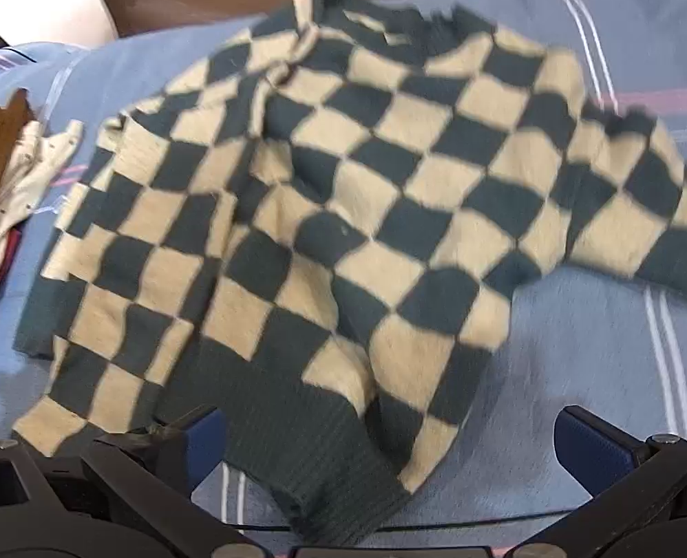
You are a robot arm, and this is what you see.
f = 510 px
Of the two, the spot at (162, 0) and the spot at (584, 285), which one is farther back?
The spot at (162, 0)
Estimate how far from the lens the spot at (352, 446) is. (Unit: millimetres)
Approx. 312 mm
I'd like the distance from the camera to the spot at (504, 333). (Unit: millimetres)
Approx. 311 mm
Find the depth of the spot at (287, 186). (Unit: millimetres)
Approx. 402 mm
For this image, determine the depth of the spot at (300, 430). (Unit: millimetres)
Approx. 326 mm
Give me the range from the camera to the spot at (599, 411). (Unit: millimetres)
Approx. 291 mm
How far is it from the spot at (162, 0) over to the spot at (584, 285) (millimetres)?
Approx. 1254 mm
